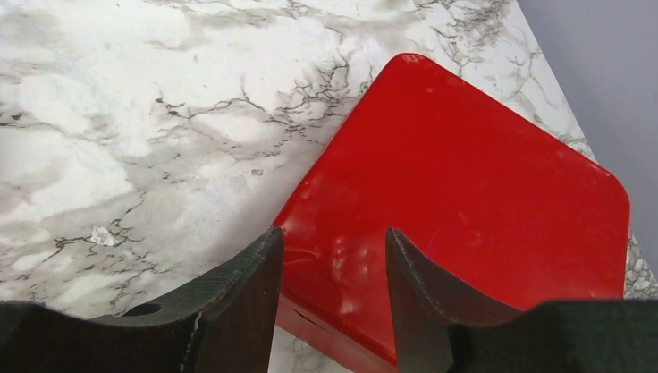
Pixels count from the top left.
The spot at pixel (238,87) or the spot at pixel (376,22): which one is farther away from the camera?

spot at pixel (376,22)

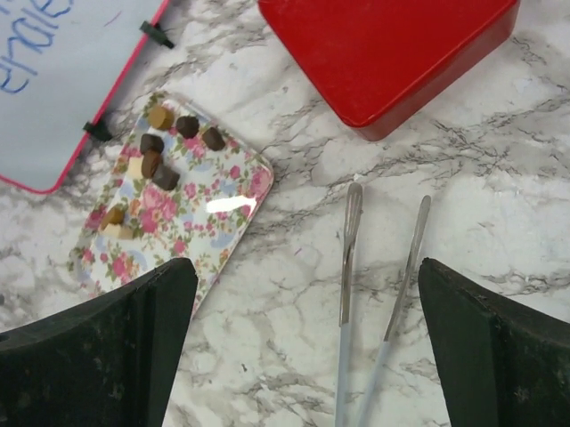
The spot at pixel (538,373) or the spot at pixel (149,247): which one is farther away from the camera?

spot at pixel (149,247)

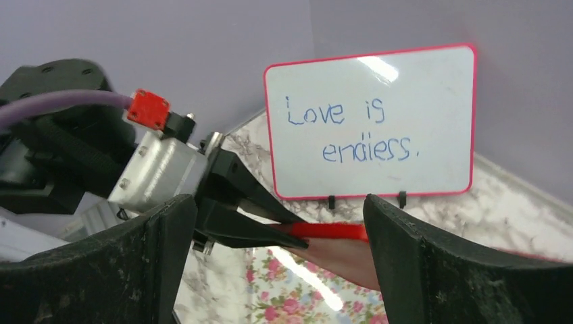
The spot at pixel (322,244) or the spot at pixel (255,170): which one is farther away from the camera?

spot at pixel (255,170)

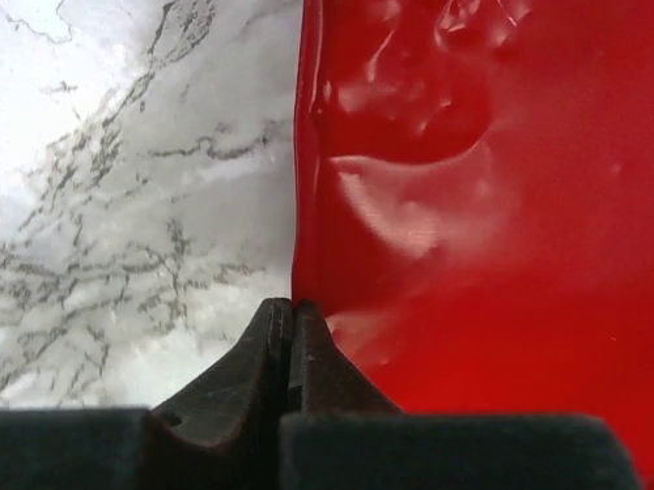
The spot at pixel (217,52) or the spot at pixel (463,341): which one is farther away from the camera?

spot at pixel (463,341)

